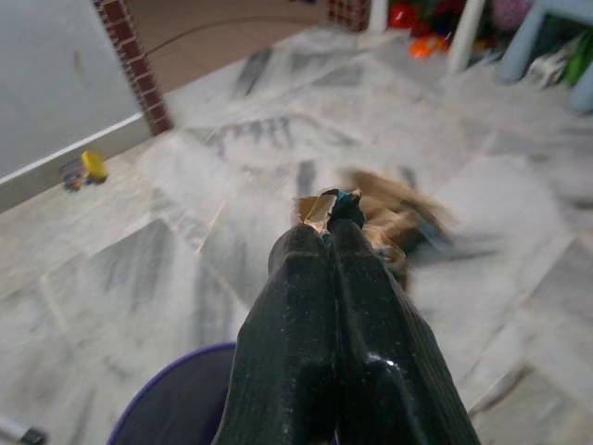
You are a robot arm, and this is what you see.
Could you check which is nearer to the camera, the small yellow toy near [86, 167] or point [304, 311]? point [304, 311]
